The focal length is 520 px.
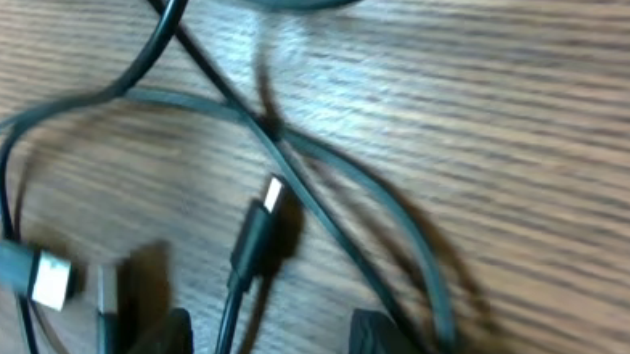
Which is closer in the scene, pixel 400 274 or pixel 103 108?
pixel 400 274

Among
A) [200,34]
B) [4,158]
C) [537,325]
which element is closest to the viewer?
[537,325]

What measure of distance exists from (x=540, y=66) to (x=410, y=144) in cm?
2.7

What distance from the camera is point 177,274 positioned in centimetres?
13.6

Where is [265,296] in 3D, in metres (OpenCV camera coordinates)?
(-0.012, 0.028, 0.124)

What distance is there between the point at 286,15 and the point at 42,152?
0.096m

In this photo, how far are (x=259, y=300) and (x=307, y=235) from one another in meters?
0.021

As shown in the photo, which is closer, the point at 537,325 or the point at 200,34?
the point at 537,325

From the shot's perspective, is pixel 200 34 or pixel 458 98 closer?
pixel 458 98

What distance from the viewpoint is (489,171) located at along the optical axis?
98 mm

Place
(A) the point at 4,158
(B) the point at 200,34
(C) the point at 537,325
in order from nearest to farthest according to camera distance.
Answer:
(C) the point at 537,325, (B) the point at 200,34, (A) the point at 4,158

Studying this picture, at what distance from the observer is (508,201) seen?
0.097 metres

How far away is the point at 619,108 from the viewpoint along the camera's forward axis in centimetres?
8.8

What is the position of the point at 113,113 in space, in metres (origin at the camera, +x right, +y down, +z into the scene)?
(-0.057, -0.018, 0.144)

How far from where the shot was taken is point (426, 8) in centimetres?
10.1

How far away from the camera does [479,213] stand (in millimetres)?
100

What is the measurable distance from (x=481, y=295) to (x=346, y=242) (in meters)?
0.028

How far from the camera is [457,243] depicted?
0.102m

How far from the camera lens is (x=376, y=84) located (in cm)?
10.7

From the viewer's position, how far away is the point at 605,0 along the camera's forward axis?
0.088 m

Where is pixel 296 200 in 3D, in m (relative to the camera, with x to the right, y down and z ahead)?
(-0.004, 0.005, 0.118)

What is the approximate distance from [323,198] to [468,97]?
1.45 inches

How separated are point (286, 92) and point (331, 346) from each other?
0.186 feet
